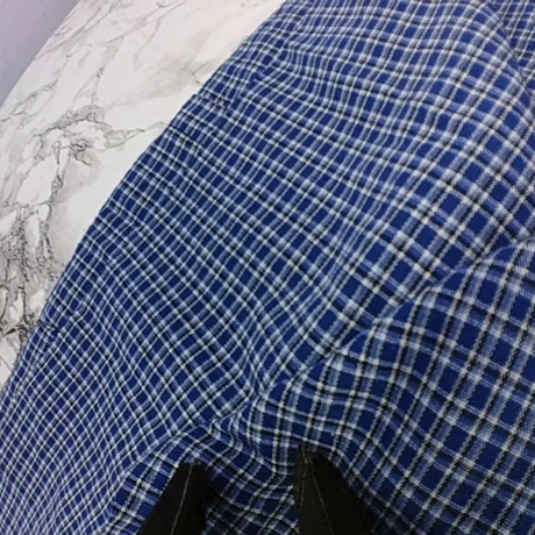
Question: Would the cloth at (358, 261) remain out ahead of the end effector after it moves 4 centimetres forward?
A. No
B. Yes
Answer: A. No

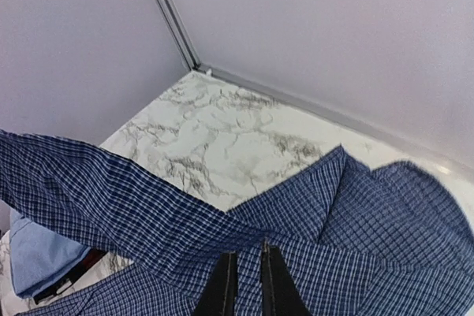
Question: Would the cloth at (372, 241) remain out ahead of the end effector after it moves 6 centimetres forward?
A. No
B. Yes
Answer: B. Yes

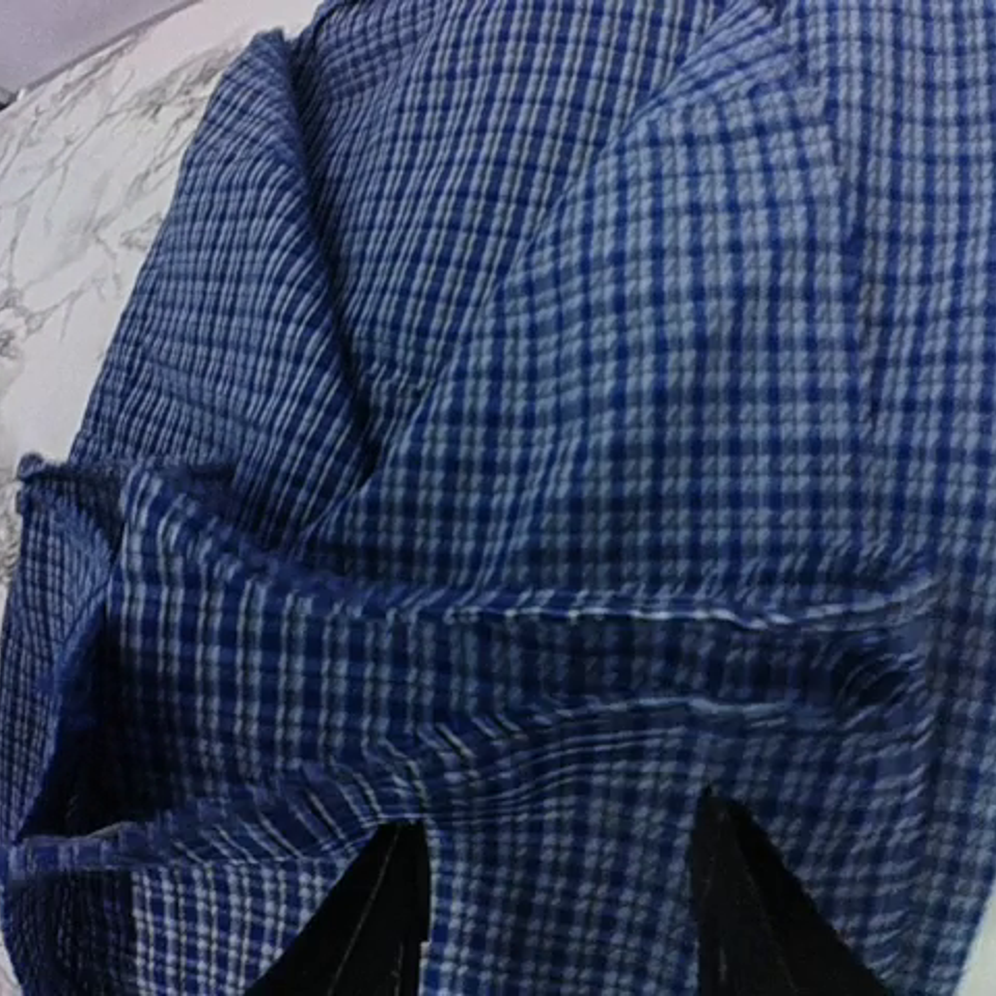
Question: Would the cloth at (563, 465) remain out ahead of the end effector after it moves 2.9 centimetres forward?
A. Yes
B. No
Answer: A. Yes

